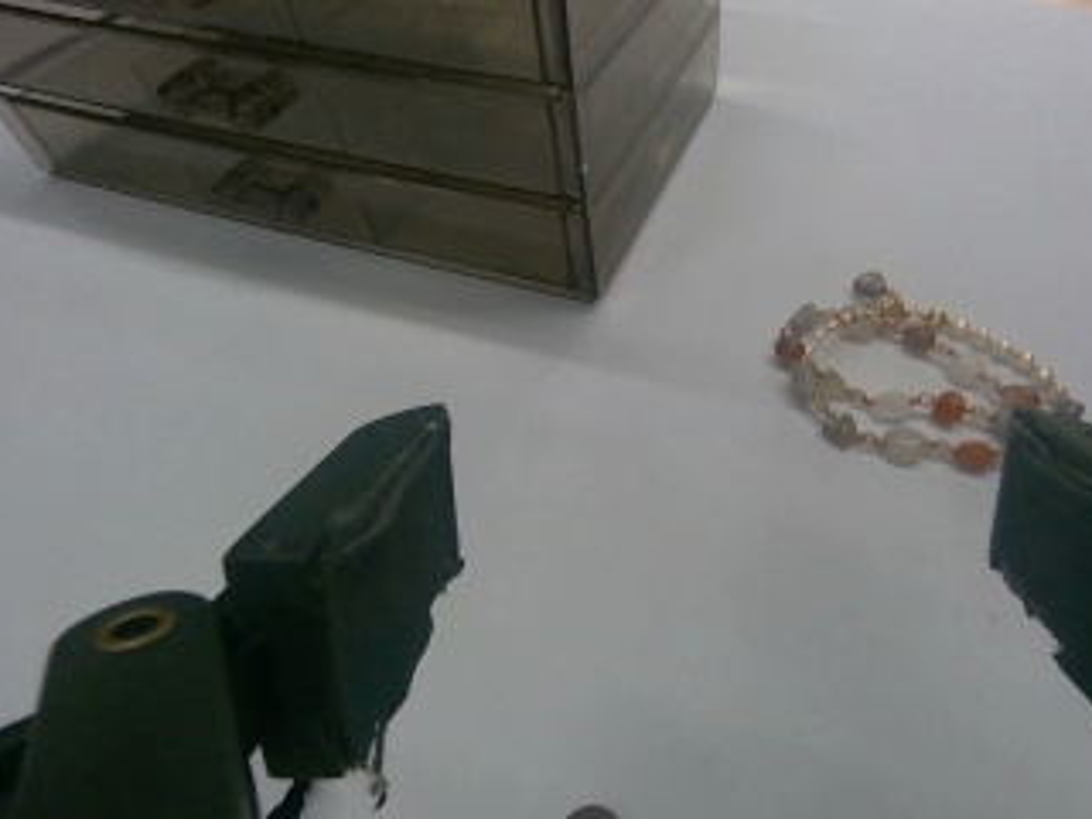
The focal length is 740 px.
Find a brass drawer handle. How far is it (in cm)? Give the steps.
Pixel: (247, 97)
Opposite edges: (163, 83), (287, 104)
Apparent size = sqrt((287 - 163)^2 + (104 - 83)^2) = 126 px
Physical size: about 3.8 cm
Depth = focal length * physical size / apparent size = 740 * 3.8 / 126 = 22.3 cm
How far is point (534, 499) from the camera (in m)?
0.194
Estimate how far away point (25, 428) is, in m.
0.213
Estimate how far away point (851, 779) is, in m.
0.153
